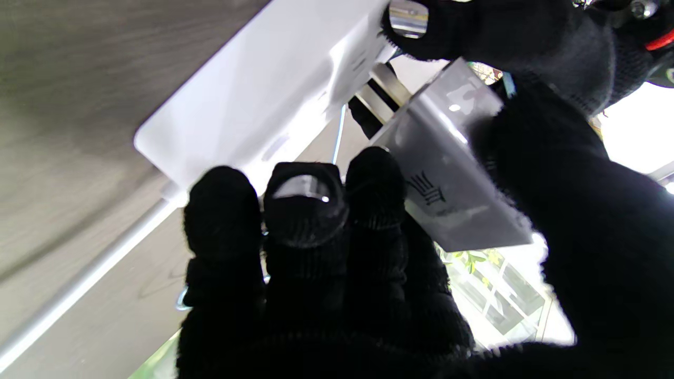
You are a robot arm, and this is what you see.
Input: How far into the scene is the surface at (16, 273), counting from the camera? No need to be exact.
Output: about 10 cm
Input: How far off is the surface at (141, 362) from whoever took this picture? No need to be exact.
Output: about 36 cm
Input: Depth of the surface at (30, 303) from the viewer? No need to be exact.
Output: about 11 cm
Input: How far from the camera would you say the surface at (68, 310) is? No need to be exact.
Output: about 14 cm
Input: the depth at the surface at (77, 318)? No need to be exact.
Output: about 15 cm
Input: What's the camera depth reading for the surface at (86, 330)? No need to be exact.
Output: about 17 cm
